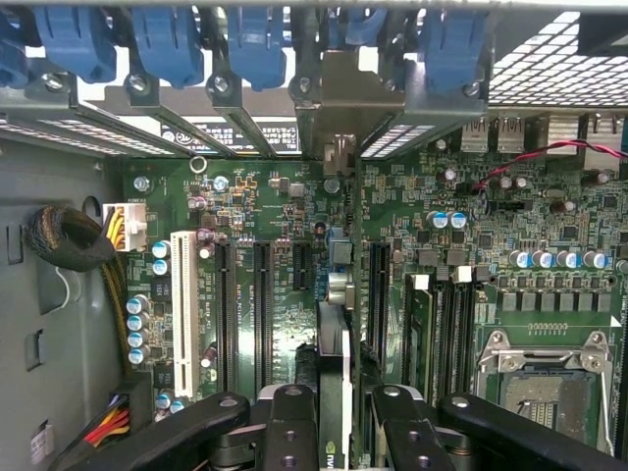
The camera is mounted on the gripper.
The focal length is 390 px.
What's nearer the camera in this picture, the motherboard at (286, 295) or the gpu at (334, 393)?
The gpu is the nearer one.

Can you tell me whether the memory sticks at (424, 334) or the surface at (453, 109) is closer to the camera?
The nearer one is the surface at (453, 109).

Guess how far the surface at (39, 272) is from the lens. In mm, please.
I'd estimate 152 mm.

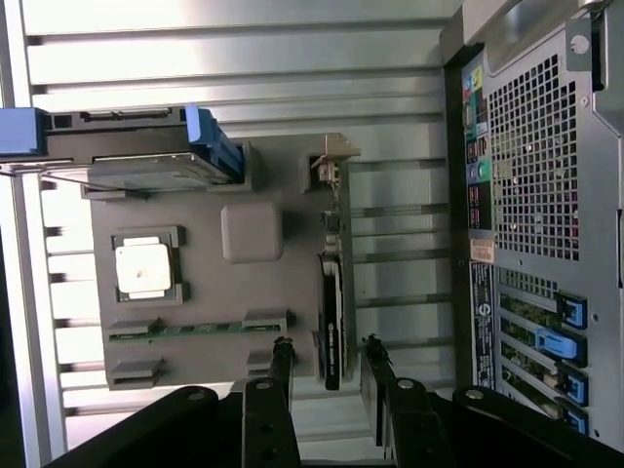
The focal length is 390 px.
What's nearer the camera in this picture, the surface at (59, 43) or the gpu at (331, 322)?
The gpu at (331, 322) is the nearer one.

Can you tell me whether the surface at (32, 316) or the surface at (157, 144) is closer to the camera?
The nearer one is the surface at (157, 144).

Guess how far the surface at (248, 281) is from the lens. In mm, please.
I'd estimate 327 mm.

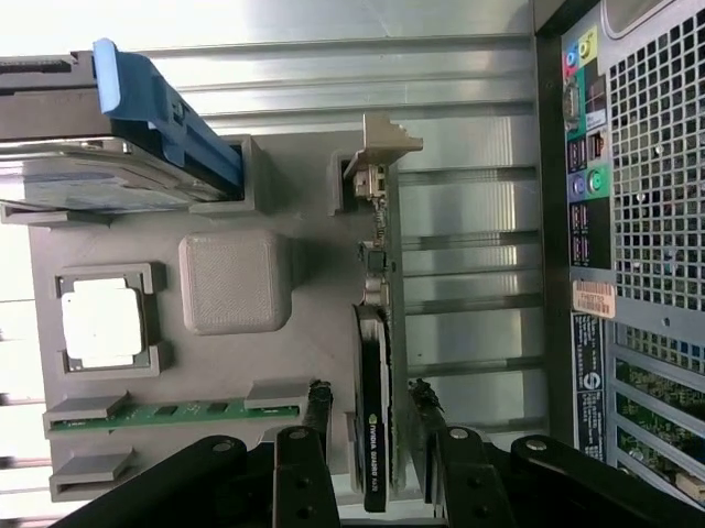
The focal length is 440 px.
What's nearer the camera in this picture, the gpu at (375, 441) or the surface at (321, 127)?
The gpu at (375, 441) is the nearer one.

Can you tell me whether the surface at (701, 404) or the surface at (101, 474) is closer to the camera?
The nearer one is the surface at (701, 404).

Guess how far the surface at (144, 380) is from the lens. In mm, please.
I'd estimate 256 mm.

